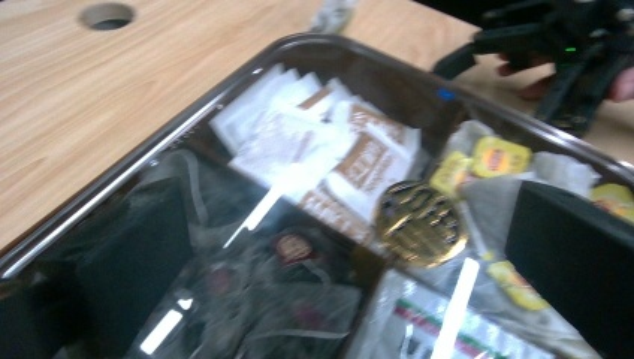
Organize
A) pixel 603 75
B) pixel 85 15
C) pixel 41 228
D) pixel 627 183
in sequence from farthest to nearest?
1. pixel 85 15
2. pixel 603 75
3. pixel 627 183
4. pixel 41 228

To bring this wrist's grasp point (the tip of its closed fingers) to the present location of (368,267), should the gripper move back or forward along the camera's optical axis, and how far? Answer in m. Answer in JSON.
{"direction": "forward", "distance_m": 0.034}

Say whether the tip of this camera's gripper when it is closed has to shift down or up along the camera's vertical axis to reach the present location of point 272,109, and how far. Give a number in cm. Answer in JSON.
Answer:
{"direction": "up", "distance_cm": 5.4}

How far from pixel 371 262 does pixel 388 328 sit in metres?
0.028

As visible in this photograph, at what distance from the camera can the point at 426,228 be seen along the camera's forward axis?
114mm

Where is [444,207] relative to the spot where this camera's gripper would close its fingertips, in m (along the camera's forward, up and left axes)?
(0.005, -0.003, -0.037)

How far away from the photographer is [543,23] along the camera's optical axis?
0.240m

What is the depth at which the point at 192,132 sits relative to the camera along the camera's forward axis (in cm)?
17.3

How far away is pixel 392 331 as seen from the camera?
0.448 feet

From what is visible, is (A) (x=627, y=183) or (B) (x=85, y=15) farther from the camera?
(B) (x=85, y=15)

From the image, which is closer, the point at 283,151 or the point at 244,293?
the point at 244,293

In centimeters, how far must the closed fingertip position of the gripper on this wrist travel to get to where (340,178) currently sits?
7.3

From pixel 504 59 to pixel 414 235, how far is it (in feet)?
0.794

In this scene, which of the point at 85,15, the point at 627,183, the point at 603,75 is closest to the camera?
the point at 627,183

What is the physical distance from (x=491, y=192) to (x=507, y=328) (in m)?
0.076

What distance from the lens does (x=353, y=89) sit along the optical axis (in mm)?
247

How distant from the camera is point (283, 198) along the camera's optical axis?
171 millimetres

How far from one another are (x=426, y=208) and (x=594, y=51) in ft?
0.670

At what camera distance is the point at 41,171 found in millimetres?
211

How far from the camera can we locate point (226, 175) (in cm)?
16.7

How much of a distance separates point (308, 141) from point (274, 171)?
31 millimetres

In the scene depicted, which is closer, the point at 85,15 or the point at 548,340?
the point at 548,340

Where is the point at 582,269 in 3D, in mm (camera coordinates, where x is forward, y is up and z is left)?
(68, -19, -56)

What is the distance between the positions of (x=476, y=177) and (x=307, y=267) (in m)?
0.118

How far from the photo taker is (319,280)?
14.9cm

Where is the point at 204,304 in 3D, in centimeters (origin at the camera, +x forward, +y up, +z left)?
(12.9, -5.0, 4.5)

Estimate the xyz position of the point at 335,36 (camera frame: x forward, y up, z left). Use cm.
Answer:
(22.5, 10.0, -1.3)
